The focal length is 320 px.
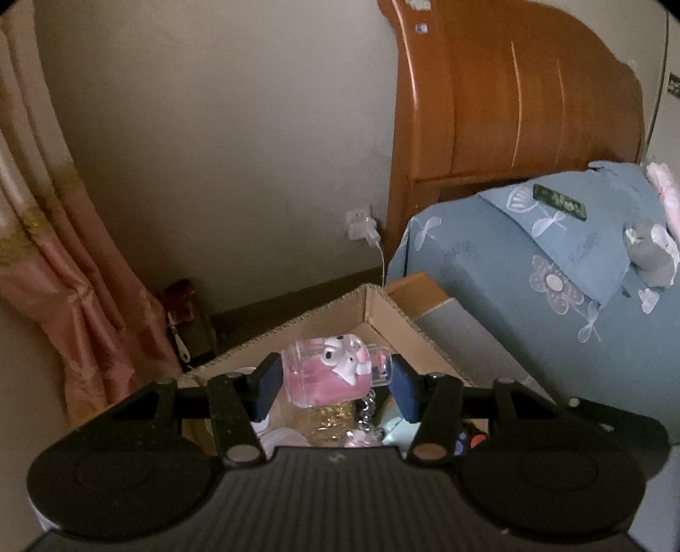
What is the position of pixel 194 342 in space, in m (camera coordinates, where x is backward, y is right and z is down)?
(-0.772, -0.380, 0.151)

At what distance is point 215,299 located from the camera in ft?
3.086

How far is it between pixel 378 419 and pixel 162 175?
689 mm

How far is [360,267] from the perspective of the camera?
110.0 cm

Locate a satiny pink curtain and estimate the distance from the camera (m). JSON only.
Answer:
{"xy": [85, 276], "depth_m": 0.407}

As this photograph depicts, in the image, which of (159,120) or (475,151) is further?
(475,151)

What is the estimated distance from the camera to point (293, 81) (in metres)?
0.614

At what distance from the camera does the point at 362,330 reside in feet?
1.238

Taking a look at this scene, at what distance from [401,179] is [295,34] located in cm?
43.8

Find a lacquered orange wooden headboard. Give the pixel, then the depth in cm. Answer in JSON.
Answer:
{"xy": [510, 93], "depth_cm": 63.7}

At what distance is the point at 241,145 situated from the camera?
0.672m

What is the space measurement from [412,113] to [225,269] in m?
0.653

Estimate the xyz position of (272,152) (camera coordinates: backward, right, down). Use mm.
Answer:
(-717, -160, -325)

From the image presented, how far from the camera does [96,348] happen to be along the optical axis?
0.462m

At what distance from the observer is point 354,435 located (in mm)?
258

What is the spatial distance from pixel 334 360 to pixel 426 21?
28.83 inches

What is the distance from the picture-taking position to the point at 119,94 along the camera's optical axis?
1.509 feet

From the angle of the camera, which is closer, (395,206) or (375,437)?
(375,437)

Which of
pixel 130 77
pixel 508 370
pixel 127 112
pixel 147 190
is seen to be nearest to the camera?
pixel 508 370
